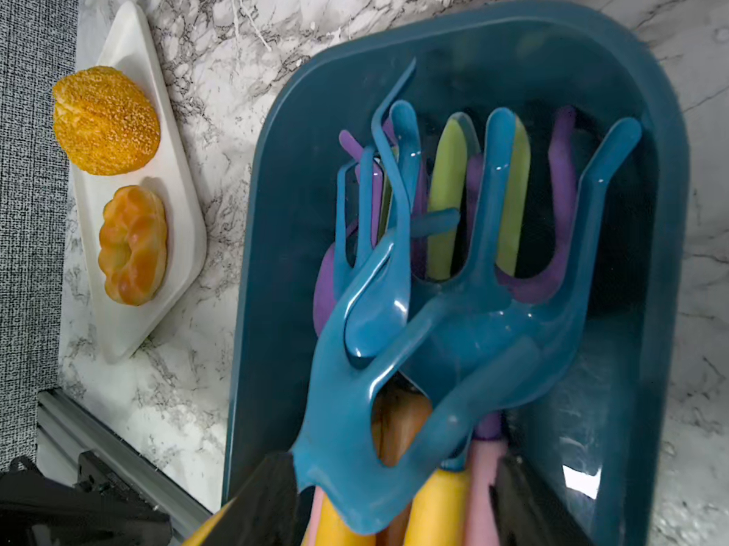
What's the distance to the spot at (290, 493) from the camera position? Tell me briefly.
Roughly 4 inches.
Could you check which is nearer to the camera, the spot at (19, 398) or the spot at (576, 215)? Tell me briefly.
Should be the spot at (576, 215).
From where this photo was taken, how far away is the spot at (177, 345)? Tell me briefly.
About 15 inches from the camera.
